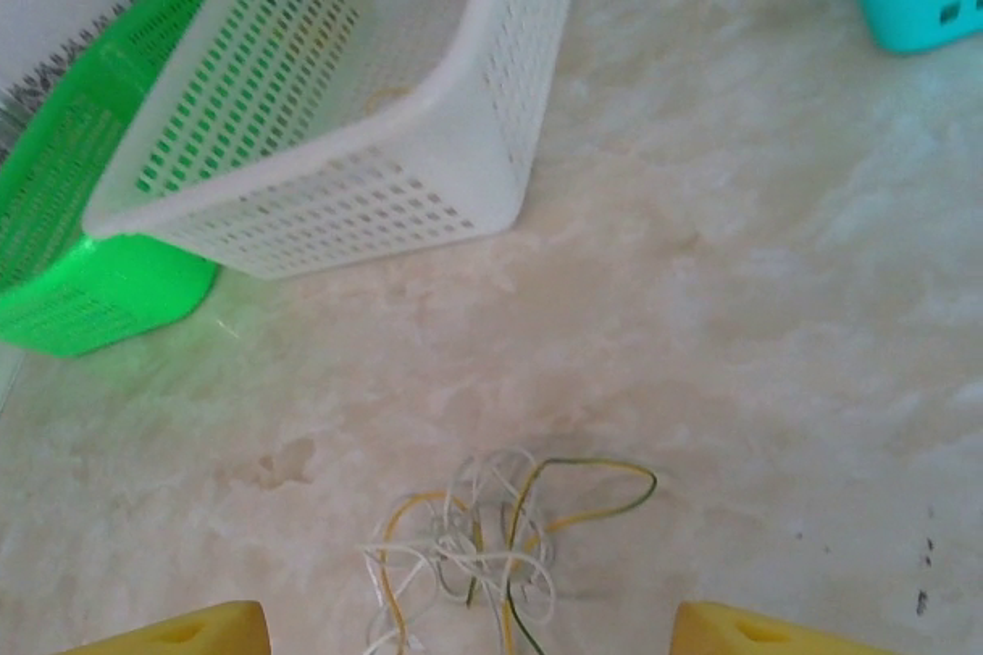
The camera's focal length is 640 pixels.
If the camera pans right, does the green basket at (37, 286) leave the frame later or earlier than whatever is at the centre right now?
earlier
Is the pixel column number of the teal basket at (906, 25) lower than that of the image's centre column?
no
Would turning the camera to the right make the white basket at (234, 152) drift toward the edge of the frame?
yes
